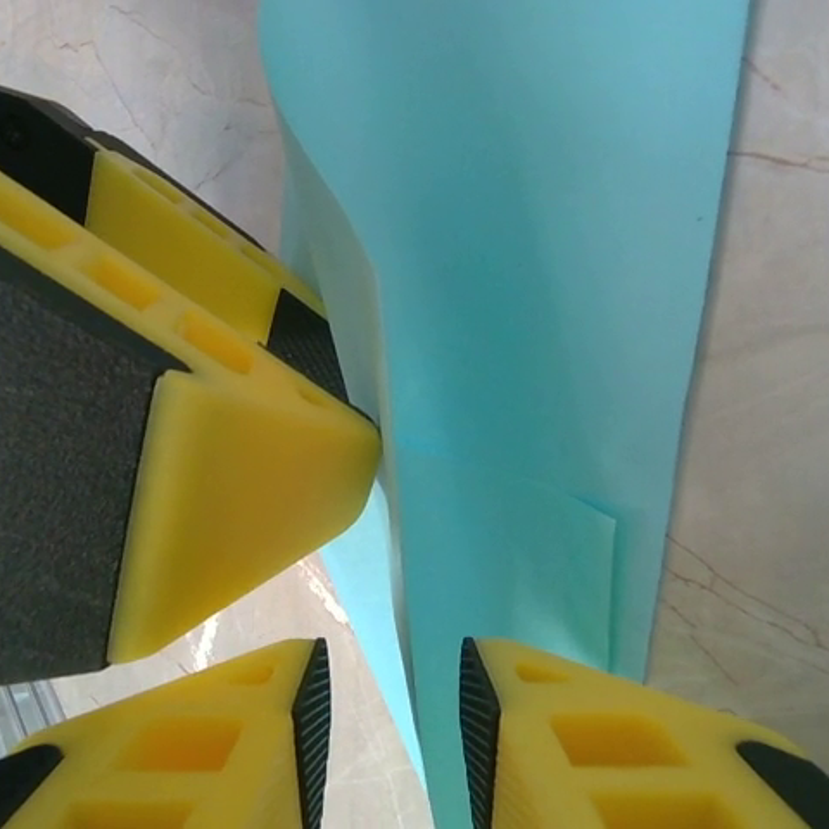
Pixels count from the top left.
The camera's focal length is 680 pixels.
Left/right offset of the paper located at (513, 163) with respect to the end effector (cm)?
In the left-right direction, the paper is displaced from the claw by 1.9 cm right.
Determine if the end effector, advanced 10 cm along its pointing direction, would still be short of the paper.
no
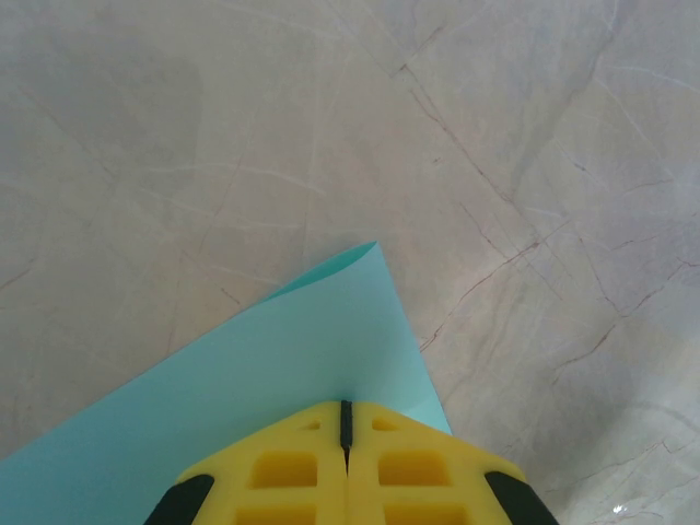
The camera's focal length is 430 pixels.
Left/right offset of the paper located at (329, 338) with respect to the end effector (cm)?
In the left-right direction, the paper is displaced from the claw by 0.4 cm left.
